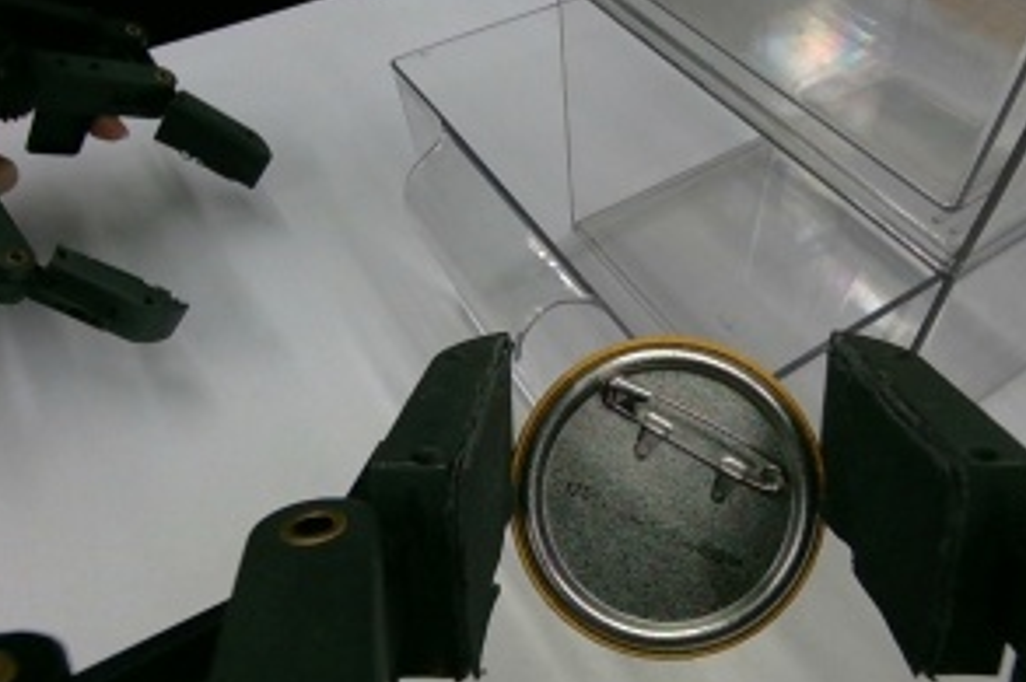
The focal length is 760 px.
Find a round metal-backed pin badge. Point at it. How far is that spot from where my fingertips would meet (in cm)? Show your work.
Where the fingertips would meet: pixel (664, 386), depth: about 11.2 cm
Round metal-backed pin badge: pixel (663, 459), depth: about 9.5 cm
Ahead = object depth - fingertip depth = 9.5 - 11.2 = -1.7 cm
Right of the fingertips: about -0.2 cm
Down from the fingertips: about 0.8 cm
Distance = sqrt(ahead^2 + right^2 + down^2) = sqrt((-1.7)^2 + (-0.2)^2 + 0.8^2) = 1.9 cm
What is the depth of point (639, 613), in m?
0.09
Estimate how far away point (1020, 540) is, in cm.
6.5
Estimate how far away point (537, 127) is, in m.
0.27
